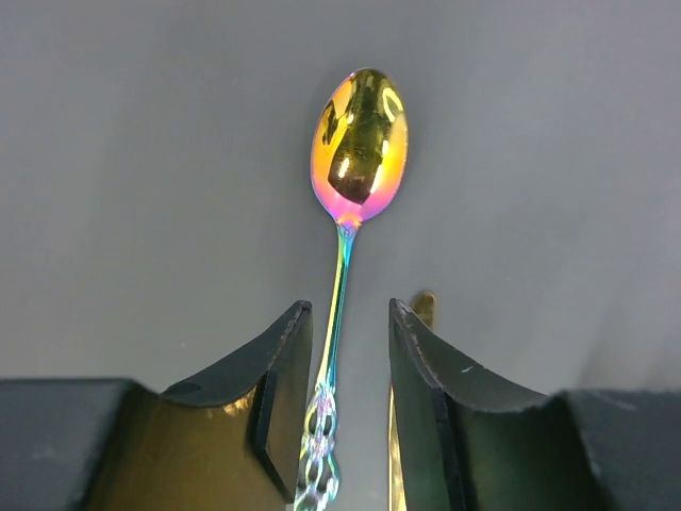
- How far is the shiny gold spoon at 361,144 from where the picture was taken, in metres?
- 0.175m
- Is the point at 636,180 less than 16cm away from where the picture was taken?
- no
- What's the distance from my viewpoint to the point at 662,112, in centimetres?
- 20.8cm
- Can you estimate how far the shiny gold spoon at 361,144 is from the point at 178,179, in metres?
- 0.090m
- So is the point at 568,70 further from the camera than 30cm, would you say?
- no
